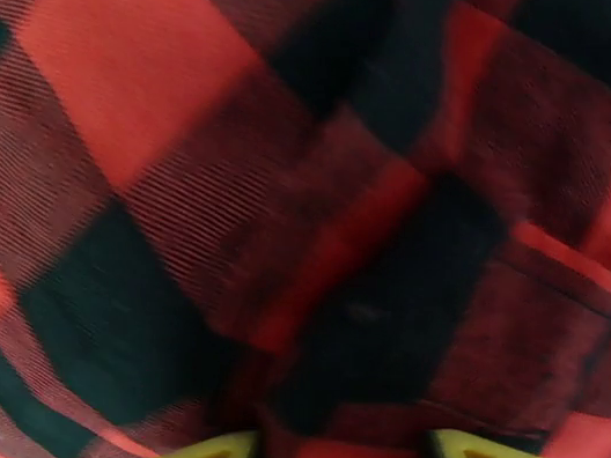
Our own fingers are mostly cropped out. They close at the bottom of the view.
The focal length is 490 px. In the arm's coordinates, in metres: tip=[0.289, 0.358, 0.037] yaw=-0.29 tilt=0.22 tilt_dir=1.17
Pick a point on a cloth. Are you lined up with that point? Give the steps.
Cloth: pixel (345, 154)
Spot straight below the gripper: (355, 449)
Gap right in the picture ≈ -0.002 m
Gap up in the picture ≈ 0.058 m
Picture right, in the arm's axes = (cos(yaw), sin(yaw)) = (cos(-0.29), sin(-0.29)) = (0.958, -0.286)
Picture up, in the arm's axes = (-sin(yaw), cos(yaw)) = (0.286, 0.958)
Move = gap right * picture right + gap up * picture up = -0.002 * (0.958, -0.286) + 0.058 * (0.286, 0.958) = (0.015, 0.056) m
Target = tip + move = (0.289, 0.358) + (0.015, 0.056) = (0.304, 0.414) m
Distance to move = sqrt(0.015^2 + 0.056^2) = 0.058 m
Lined up (within 0.02 m)? 0.058 >= 0.02, so no
